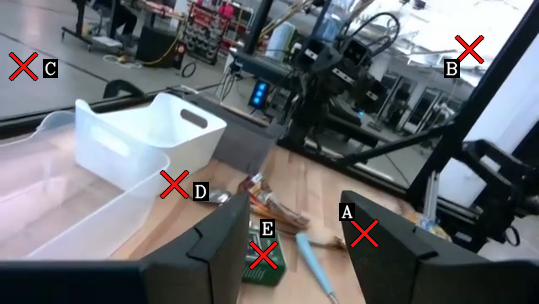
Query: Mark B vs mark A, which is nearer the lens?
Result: mark A
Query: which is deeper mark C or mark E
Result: mark C
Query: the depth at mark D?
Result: 39.8cm
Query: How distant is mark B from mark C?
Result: 446.2cm
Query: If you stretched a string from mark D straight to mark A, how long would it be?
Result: 35.7cm
